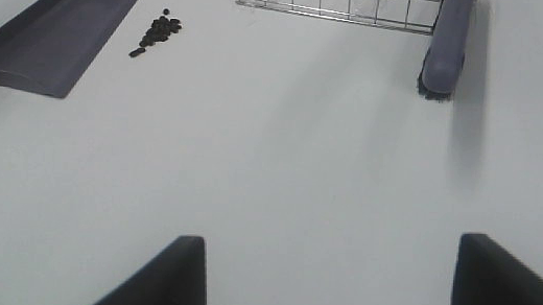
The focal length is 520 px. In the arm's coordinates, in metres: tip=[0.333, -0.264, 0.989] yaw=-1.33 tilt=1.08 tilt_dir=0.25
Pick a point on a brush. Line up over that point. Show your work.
Brush: at (452, 13)
Where the gripper would land: below the picture
Error right in the picture ~ 0.123 m
Error up in the picture ~ 0.359 m
Picture right, in the arm's axes = (cos(yaw), sin(yaw)) = (cos(-1.33), sin(-1.33)) = (0.238, -0.971)
Picture up, in the arm's axes = (-sin(yaw), cos(yaw)) = (0.971, 0.238)
Move = error right * picture right + error up * picture up = 0.123 * (0.238, -0.971) + 0.359 * (0.971, 0.238) = (0.378, -0.034) m
Goal = tip + move = (0.333, -0.264) + (0.378, -0.034) = (0.711, -0.298) m
Length of the move = sqrt(0.378**2 + (-0.034)**2) = 0.380 m
Lined up before the move (within 0.02 m)? 0.380 >= 0.02, so no
